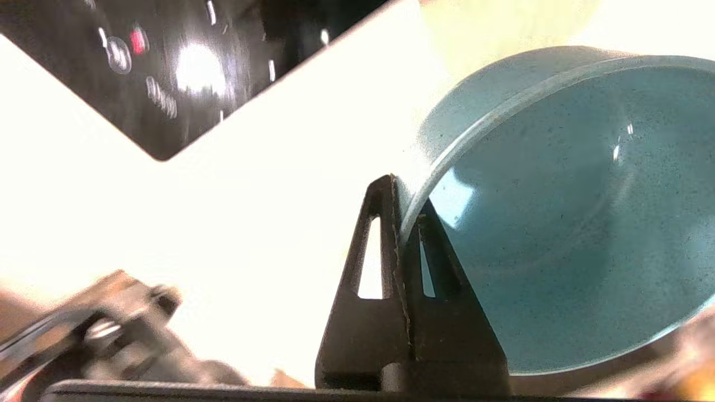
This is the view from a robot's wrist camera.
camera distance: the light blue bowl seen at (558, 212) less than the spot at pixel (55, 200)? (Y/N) Y.
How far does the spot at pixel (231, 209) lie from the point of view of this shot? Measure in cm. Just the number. 30.7
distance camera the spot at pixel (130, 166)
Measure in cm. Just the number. 27.1
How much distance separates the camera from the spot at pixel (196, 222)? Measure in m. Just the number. 0.310
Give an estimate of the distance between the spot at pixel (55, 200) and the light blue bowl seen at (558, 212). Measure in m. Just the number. 0.347
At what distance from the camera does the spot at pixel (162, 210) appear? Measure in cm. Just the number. 29.8
